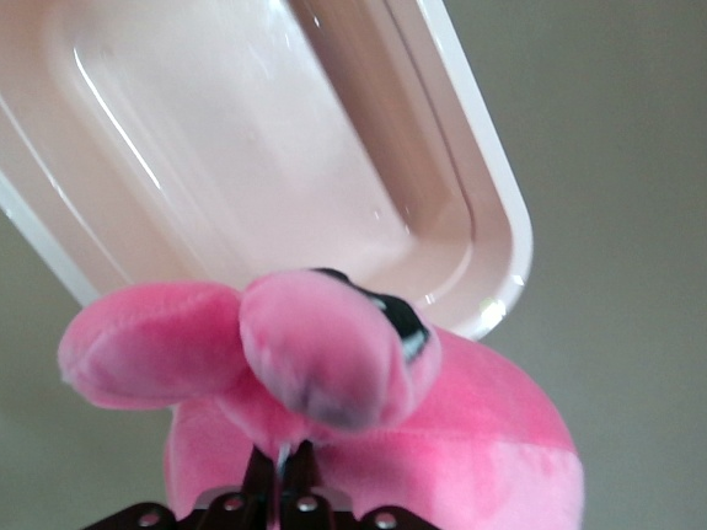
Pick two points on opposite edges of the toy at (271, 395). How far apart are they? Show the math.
Actual size ≈ 16.9 cm
Edges: (59, 353), (577, 456)
Size in the image = √((577 - 59)² + (456 - 353)²) = 528 px
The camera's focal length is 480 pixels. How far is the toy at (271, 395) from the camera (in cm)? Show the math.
Distance from the camera = focal length × actual size / size in the image = 480 × 16.9 / 528 = 15.4 cm
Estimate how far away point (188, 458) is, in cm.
15.1
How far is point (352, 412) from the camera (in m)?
0.132
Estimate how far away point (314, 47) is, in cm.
35.7
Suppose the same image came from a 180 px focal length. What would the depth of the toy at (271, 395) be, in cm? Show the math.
Distance from the camera = focal length × actual size / size in the image = 180 × 16.9 / 528 = 5.8 cm
